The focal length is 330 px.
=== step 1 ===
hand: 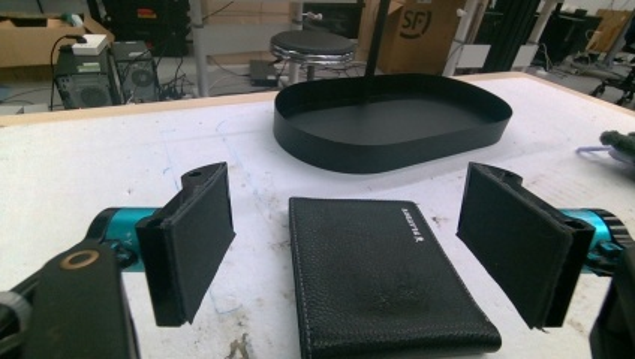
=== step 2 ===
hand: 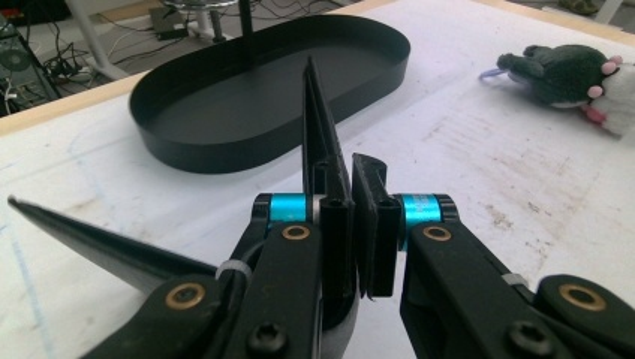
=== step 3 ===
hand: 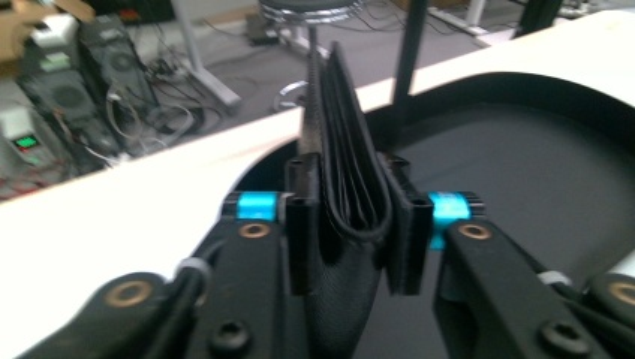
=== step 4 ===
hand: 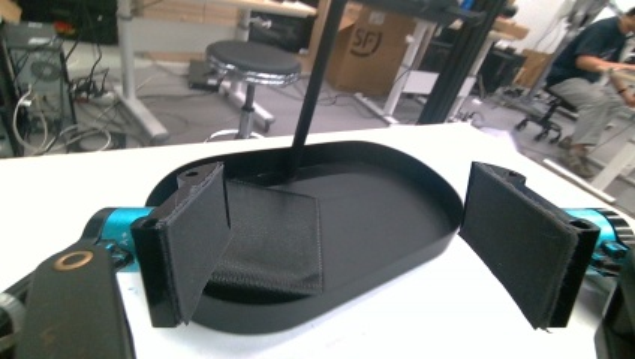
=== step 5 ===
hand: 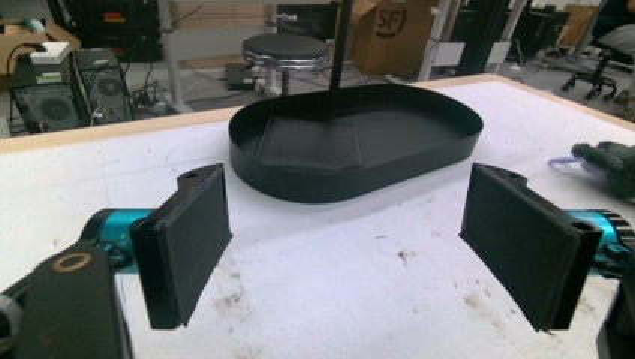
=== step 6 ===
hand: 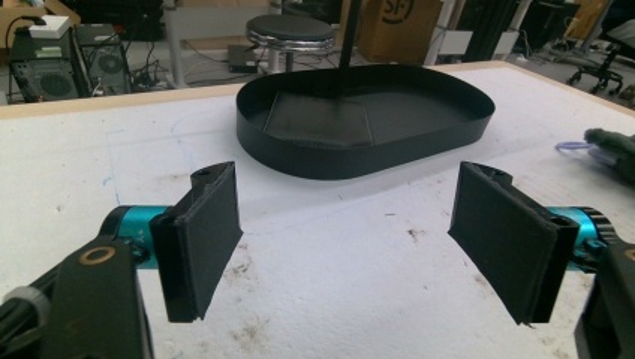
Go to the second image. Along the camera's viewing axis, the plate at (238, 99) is 32.0 centimetres out.
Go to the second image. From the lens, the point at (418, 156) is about 27.1 centimetres away.
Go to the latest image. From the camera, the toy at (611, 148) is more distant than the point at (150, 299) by 14.0 centimetres.
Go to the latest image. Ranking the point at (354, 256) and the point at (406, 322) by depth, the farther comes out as the point at (354, 256).
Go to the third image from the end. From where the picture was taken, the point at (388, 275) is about 24.5 centimetres away.
